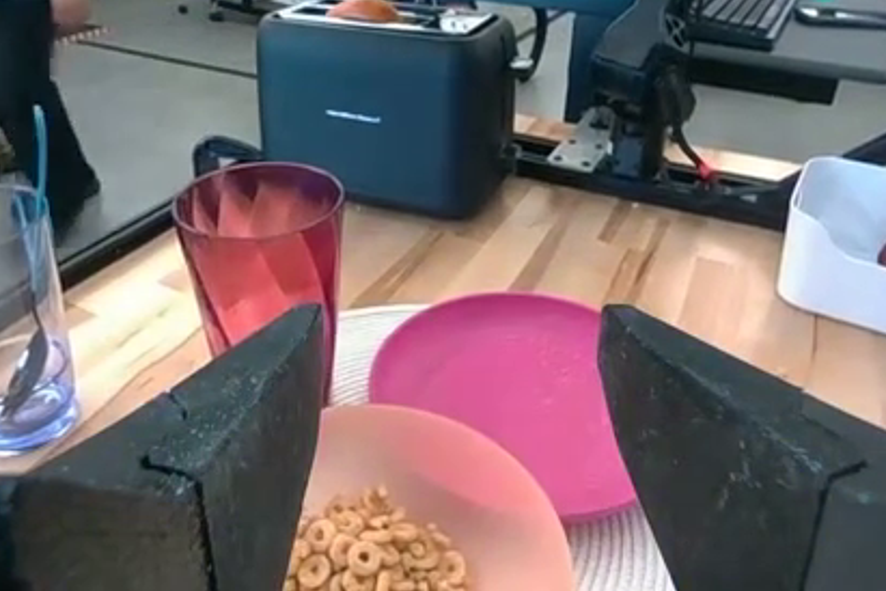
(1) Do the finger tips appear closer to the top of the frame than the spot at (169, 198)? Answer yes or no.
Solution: No
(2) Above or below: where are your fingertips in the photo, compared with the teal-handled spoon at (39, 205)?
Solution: Below
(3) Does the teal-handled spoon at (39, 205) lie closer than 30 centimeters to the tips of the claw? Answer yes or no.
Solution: No
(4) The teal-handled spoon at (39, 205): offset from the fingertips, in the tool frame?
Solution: Left by 21.4 centimeters, down by 7.5 centimeters, forward by 27.1 centimeters
